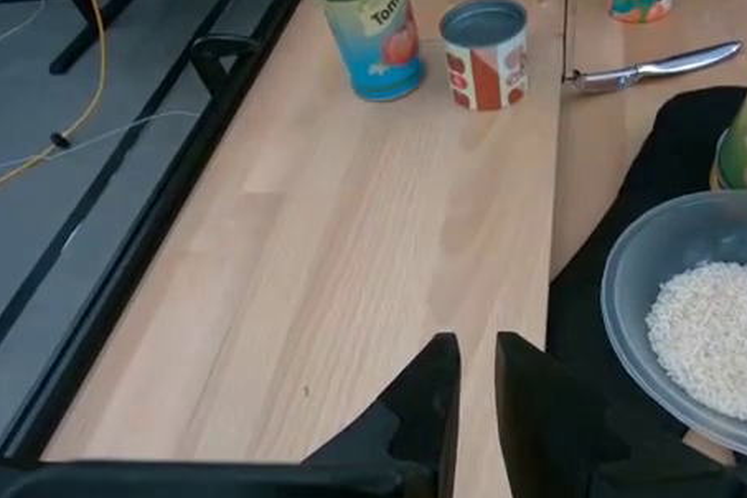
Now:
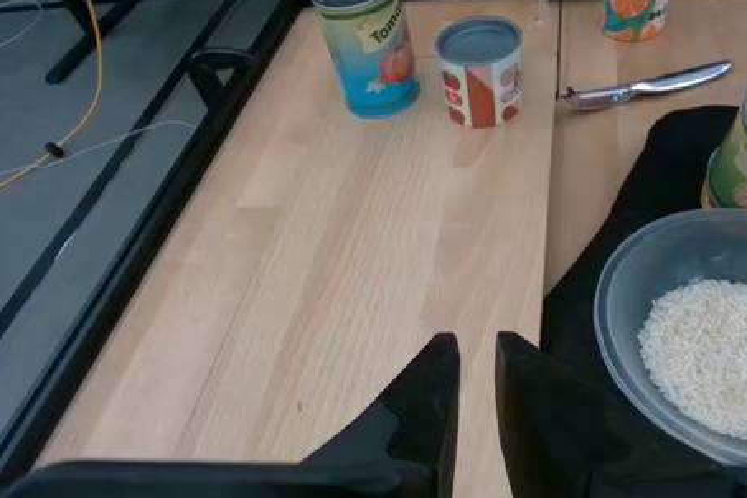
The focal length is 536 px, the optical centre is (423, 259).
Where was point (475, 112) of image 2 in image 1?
[480, 95]
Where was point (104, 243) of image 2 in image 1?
[111, 233]
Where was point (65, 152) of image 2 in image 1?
[70, 143]
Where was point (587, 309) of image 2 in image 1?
[594, 293]
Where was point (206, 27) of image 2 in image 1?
[210, 14]
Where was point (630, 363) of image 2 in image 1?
[638, 346]
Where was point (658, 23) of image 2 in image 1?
[666, 4]
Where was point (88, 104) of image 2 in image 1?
[92, 94]
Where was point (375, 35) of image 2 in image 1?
[376, 17]
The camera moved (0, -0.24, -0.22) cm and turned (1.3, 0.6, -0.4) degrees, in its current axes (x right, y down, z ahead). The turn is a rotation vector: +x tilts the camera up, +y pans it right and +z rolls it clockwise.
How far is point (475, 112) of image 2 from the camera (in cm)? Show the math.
Match in image 1: (480, 95)
Lens distortion: small
Without the rotation = (480, 95) rotated by (-1.3, -0.6, 0.4) degrees = (475, 109)
Shift in y = 109 - 112 = -3 px, too small to triangulate
Depth: about 41.5 cm
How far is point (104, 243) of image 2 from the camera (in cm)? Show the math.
Match in image 1: (111, 233)
Lens distortion: small
Without the rotation = (111, 233) rotated by (-1.3, -0.6, 0.4) degrees = (104, 243)
Shift in x = 104 - 104 = 0 px, too small to triangulate
Depth: about 183.3 cm
